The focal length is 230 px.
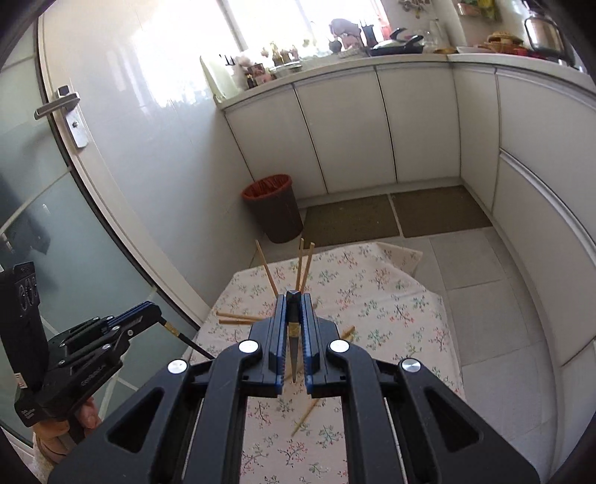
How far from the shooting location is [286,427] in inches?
13.25

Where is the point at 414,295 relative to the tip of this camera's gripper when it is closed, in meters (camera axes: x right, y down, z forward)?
(0.276, 0.077, 0.339)

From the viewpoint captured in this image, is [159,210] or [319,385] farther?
[159,210]

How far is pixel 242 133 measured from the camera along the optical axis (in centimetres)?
112.1

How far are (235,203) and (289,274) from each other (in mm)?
618

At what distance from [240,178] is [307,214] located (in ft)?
1.458

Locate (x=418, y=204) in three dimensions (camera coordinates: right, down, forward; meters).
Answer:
(0.675, -0.225, 1.100)

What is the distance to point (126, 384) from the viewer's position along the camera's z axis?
330 mm

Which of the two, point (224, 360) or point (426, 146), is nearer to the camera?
point (224, 360)

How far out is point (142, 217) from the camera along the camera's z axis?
23.25 inches

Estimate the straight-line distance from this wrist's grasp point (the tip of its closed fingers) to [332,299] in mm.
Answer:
434

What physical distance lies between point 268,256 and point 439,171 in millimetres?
1071

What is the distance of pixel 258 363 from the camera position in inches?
2.86

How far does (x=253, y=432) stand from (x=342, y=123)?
1220mm

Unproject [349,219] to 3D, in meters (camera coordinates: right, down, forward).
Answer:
(0.297, -0.142, 1.193)

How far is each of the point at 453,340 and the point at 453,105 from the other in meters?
1.063

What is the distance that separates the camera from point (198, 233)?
0.843 m

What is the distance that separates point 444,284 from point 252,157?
1138mm

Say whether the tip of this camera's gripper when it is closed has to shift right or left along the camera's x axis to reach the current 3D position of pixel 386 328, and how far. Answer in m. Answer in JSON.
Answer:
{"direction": "right", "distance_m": 0.193}

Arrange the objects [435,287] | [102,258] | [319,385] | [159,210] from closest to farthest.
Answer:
[319,385] → [102,258] → [159,210] → [435,287]

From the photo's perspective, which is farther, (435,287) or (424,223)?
(424,223)

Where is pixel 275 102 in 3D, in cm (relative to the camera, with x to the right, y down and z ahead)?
(-9.4, -71.1, 98.0)

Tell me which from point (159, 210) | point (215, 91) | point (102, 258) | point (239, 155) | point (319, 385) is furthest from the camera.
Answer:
point (239, 155)

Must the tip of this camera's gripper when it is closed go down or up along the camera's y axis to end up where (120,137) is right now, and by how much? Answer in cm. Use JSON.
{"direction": "up", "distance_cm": 37.1}

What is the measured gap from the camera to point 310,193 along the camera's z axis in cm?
132.6

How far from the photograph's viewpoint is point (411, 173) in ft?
3.639

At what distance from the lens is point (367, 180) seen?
1.199 metres
